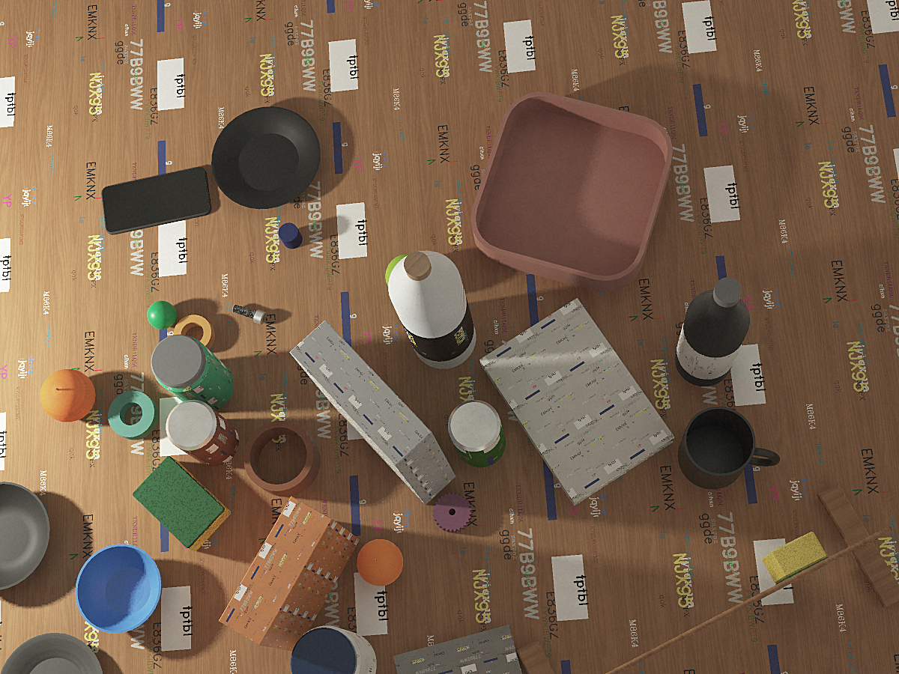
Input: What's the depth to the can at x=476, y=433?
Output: About 1.61 meters from the camera.
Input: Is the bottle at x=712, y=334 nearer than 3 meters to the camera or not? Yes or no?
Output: Yes
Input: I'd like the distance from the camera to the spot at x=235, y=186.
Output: Around 1.86 meters.
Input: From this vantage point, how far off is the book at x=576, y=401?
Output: Estimated at 1.70 meters.
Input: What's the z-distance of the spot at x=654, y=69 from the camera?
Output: I'd say 1.86 meters.
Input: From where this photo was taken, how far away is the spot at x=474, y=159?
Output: Roughly 1.85 meters from the viewpoint.
